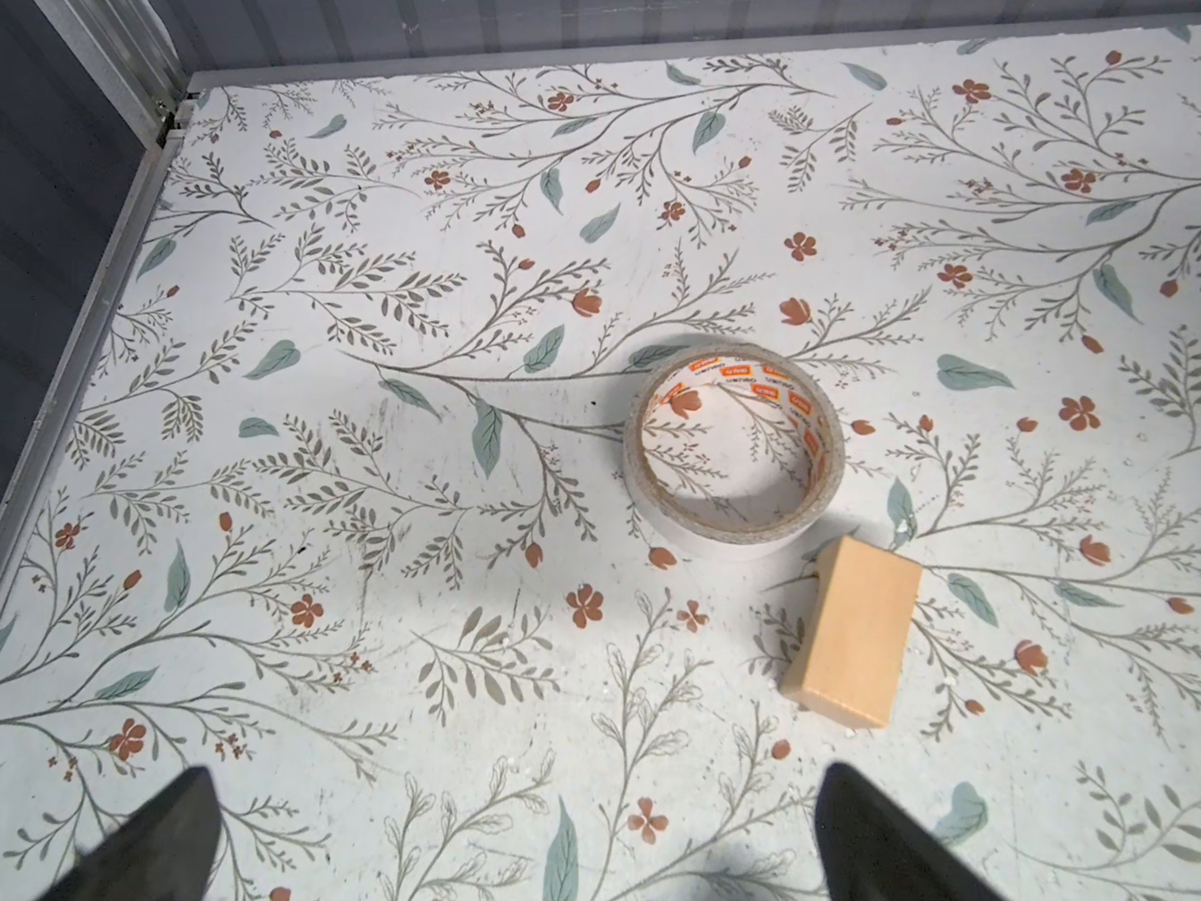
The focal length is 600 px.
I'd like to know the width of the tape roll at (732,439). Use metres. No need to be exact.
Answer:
Maybe 0.09m.
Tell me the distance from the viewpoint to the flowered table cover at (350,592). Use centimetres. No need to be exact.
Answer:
Close to 28cm.
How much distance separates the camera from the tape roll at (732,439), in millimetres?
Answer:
Approximately 286mm.
